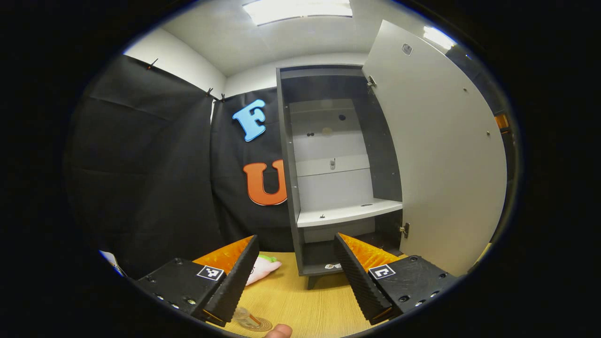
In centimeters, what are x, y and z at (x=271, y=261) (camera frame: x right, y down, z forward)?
(-11.3, 42.1, 50.2)

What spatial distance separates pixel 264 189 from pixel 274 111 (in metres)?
0.59

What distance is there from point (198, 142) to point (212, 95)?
1.551ft

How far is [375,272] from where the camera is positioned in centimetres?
6.4

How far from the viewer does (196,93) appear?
715 mm

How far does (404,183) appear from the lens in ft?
1.21

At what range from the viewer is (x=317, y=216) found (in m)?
0.43

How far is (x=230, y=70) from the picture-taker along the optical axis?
1.39 m

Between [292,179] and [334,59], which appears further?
[334,59]

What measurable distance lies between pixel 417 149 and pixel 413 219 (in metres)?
0.22

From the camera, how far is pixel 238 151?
888mm

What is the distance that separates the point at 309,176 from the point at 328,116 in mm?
342

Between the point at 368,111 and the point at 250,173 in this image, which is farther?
the point at 250,173

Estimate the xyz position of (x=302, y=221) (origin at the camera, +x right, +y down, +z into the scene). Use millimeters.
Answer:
(7, 154, 378)

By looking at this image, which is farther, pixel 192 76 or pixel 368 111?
pixel 192 76

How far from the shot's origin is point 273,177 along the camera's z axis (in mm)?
826

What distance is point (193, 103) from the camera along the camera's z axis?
706 millimetres
